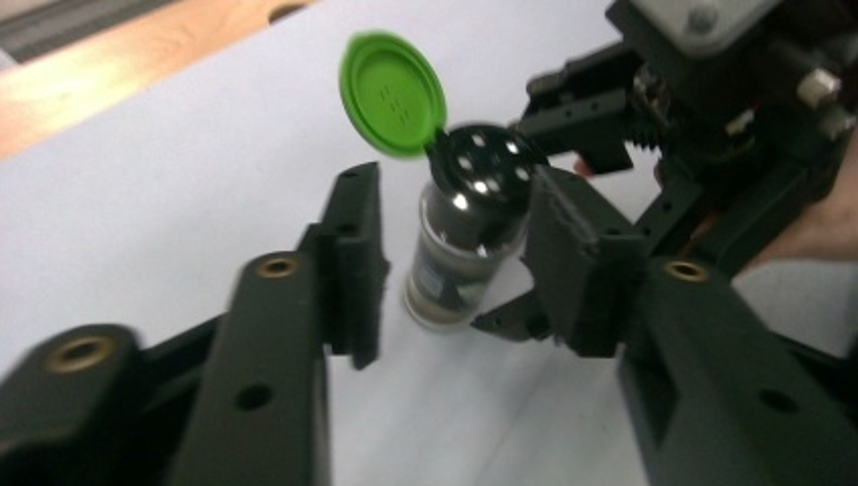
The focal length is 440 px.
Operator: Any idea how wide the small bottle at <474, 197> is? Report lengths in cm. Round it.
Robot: ~4 cm
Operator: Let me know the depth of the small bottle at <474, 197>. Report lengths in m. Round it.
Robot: ~0.14 m
